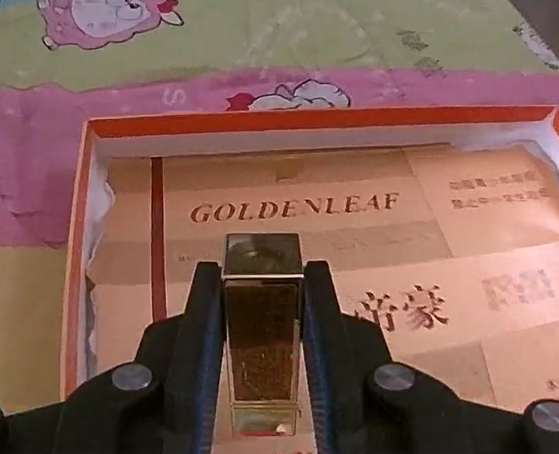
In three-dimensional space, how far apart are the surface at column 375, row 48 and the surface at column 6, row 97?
The 3D distance between the surface at column 375, row 48 and the surface at column 6, row 97 comes to 274 millimetres.

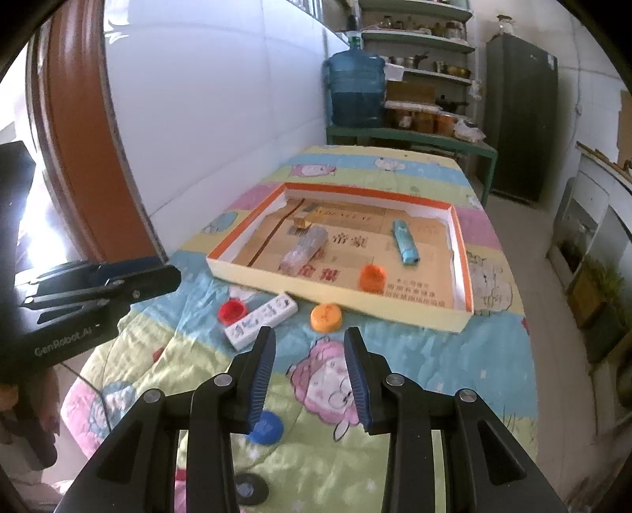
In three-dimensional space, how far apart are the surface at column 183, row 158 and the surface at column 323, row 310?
The 3D distance between the surface at column 183, row 158 and the surface at column 323, row 310 comes to 324 millimetres.

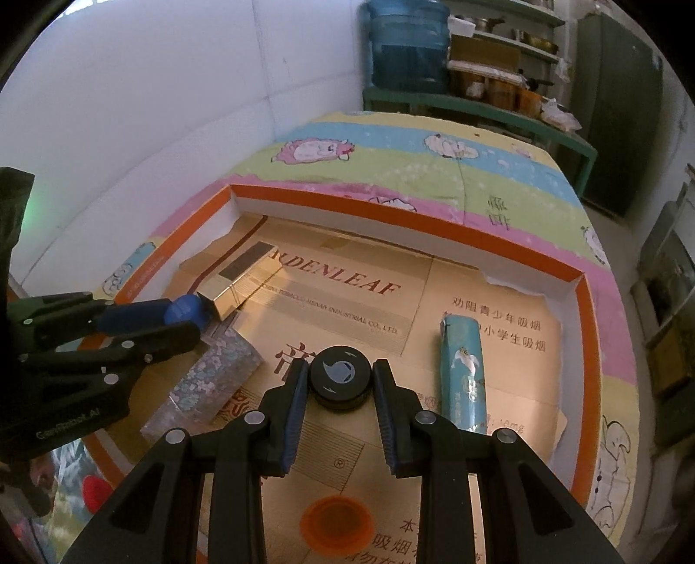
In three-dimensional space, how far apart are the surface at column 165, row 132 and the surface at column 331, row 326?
The 3D distance between the surface at column 165, row 132 and the surface at column 331, row 326 comes to 300 millimetres.

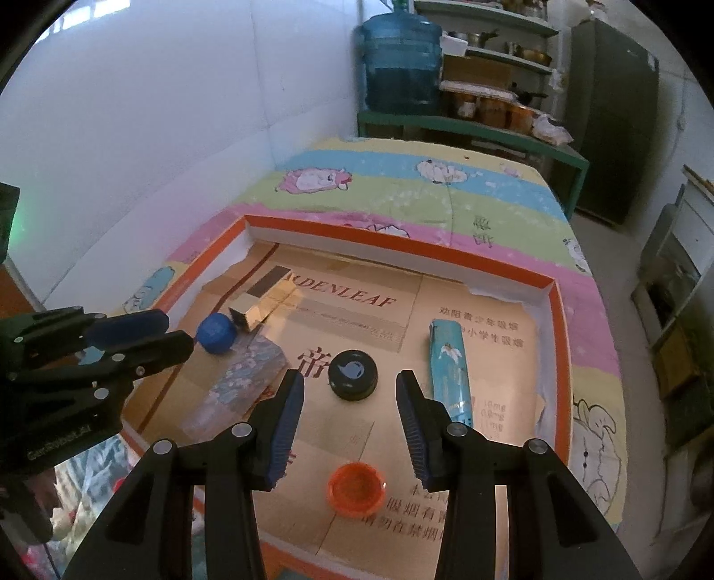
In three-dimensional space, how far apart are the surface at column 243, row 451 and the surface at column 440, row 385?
The 3D distance between the surface at column 243, row 451 and the surface at column 440, row 385 comes to 118 millimetres.

